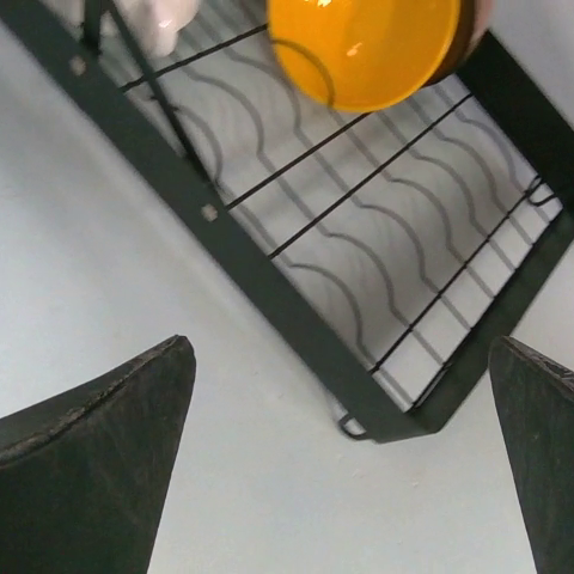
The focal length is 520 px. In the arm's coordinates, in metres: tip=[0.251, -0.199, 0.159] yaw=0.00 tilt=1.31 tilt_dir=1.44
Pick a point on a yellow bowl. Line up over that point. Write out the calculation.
Yellow bowl: pixel (361, 48)
Spot straight below the gripper: (216, 420)
Error right in the image ≈ 0.063 m
Error up in the image ≈ 0.243 m
Image right, in the arm's axes = (cos(yaw), sin(yaw)) = (cos(0.00), sin(0.00)) = (1.000, 0.000)
Image up, in the arm's axes = (-sin(yaw), cos(yaw)) = (0.000, 1.000)
Move = error right * image right + error up * image up = 0.063 * (1.000, 0.000) + 0.243 * (0.000, 1.000) = (0.063, 0.243) m
Goal = tip + move = (0.251, -0.199) + (0.063, 0.243) = (0.314, 0.044) m
Length of the move = sqrt(0.063^2 + 0.243^2) = 0.251 m
Lined up before the move (within 0.02 m)? 0.251 >= 0.02, so no
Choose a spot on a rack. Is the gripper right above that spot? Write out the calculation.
Rack: pixel (385, 221)
Spot straight below the gripper: (216, 420)
Error right in the image ≈ 0.095 m
Error up in the image ≈ 0.133 m
Image right, in the arm's axes = (cos(yaw), sin(yaw)) = (cos(0.00), sin(0.00)) = (1.000, 0.000)
Image up, in the arm's axes = (-sin(yaw), cos(yaw)) = (0.000, 1.000)
Move = error right * image right + error up * image up = 0.095 * (1.000, 0.000) + 0.133 * (0.000, 1.000) = (0.095, 0.133) m
Goal = tip + move = (0.251, -0.199) + (0.095, 0.133) = (0.346, -0.066) m
Length of the move = sqrt(0.095^2 + 0.133^2) = 0.163 m
Lined up (within 0.02 m)? 0.163 >= 0.02, so no
